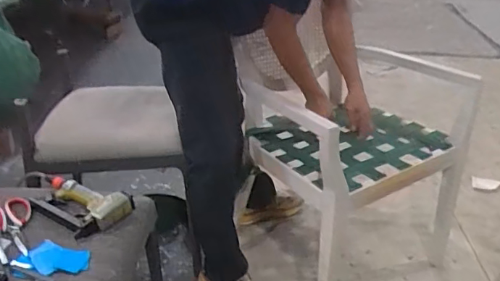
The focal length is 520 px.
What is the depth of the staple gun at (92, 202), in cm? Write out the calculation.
Endpoints: (25, 178), (134, 205)
Real span ~ 24.9 cm
Apparent span = sqrt((134 - 25)**2 + (205 - 178)**2) = 112 px
Distance from the camera = focal length * real span / apparent span = 520 * 24.9 / 112 = 115.6 cm
